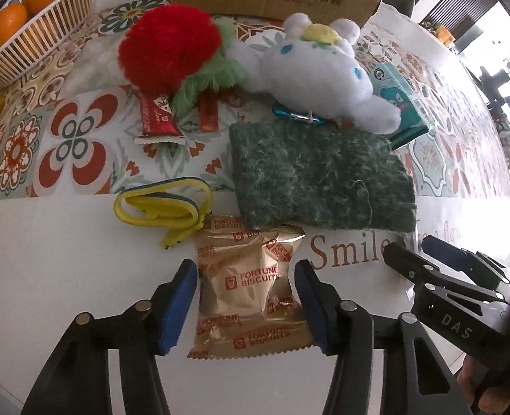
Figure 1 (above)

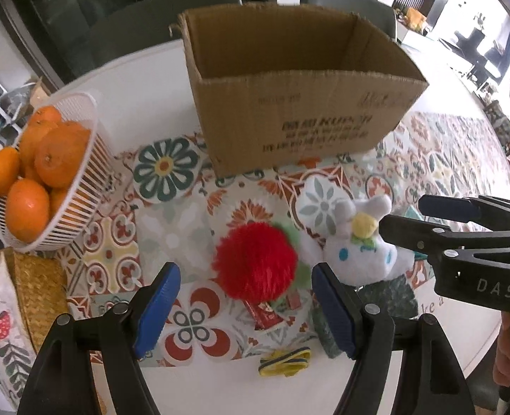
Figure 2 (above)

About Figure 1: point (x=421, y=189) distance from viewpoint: 0.184 metres
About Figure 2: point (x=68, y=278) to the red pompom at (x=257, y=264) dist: 0.275 metres
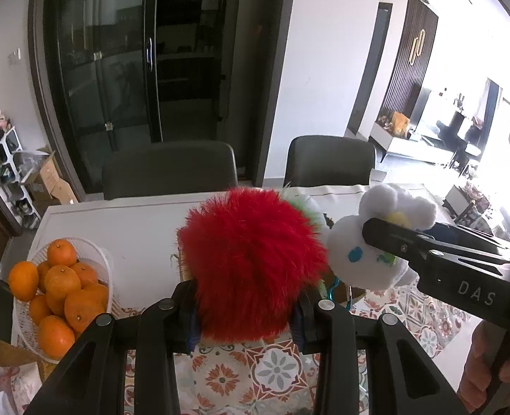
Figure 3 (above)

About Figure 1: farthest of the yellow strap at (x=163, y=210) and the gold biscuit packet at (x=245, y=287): the yellow strap
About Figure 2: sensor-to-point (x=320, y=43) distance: 0.233 metres
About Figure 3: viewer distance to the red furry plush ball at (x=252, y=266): 0.076 metres
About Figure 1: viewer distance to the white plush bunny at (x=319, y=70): 0.114 metres
